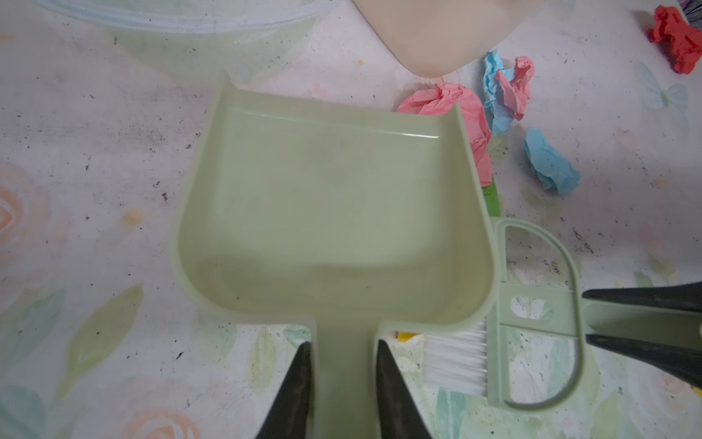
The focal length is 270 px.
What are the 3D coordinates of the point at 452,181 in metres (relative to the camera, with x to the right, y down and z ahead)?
(0.051, -0.018, 0.139)

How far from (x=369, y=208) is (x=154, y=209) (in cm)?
16.6

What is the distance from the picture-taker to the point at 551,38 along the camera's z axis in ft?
1.249

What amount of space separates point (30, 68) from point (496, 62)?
0.432 metres

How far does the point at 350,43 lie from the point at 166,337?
29.2 cm

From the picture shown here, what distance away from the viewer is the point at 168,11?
235mm

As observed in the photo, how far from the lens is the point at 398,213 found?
134mm

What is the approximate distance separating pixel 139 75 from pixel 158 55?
0.024 meters

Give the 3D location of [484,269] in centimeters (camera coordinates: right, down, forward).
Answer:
(5.1, 1.7, 10.9)

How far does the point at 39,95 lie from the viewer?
0.193 m

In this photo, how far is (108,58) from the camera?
212 millimetres

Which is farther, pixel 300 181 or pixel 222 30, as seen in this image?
pixel 222 30

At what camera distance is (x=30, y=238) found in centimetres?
17.4

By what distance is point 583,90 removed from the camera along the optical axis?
0.371 metres

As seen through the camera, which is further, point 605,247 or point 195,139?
point 605,247

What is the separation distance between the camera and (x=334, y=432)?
0.255 ft

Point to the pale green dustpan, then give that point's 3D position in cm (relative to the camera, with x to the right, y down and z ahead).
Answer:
[330, 203], at (-1.0, -0.7, 12.9)

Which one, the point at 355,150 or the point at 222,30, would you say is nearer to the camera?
the point at 355,150
